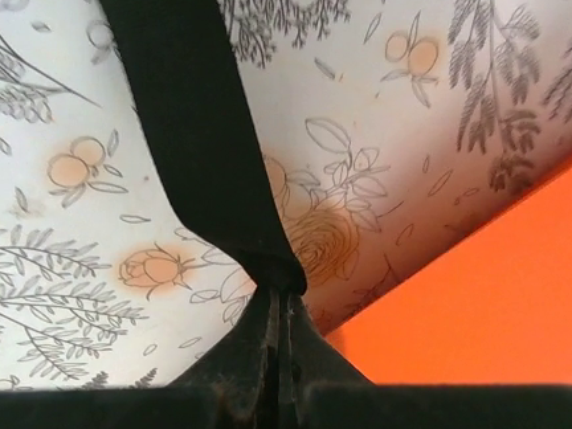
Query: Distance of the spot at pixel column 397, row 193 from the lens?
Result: 19.2 centimeters
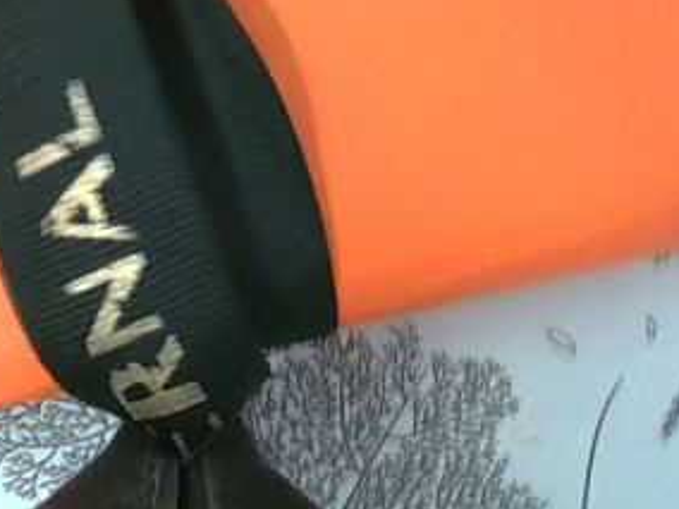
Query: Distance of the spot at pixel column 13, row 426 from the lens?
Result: 14.5 centimeters
